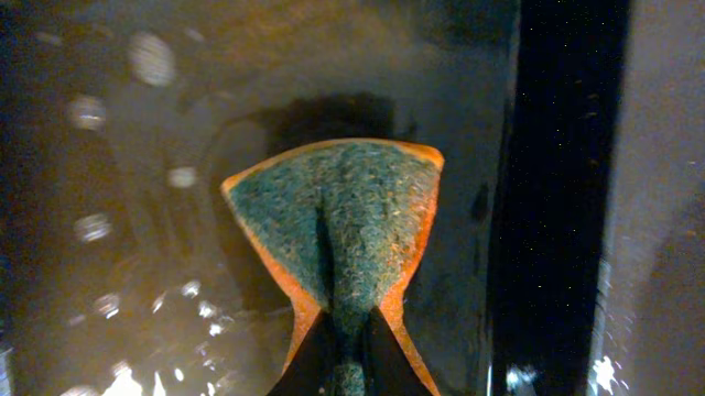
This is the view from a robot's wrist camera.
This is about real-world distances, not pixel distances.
Distance (pixel (21, 69), pixel (205, 151)) = 6.2cm
range to pixel (470, 204) = 11.8cm
camera range to pixel (613, 224) = 12.0cm
distance between pixel (613, 224) and pixel (8, 171) = 20.1cm
pixel (8, 171) depth (from camera) = 11.5cm
camera-to-pixel (32, 333) distance = 12.1cm
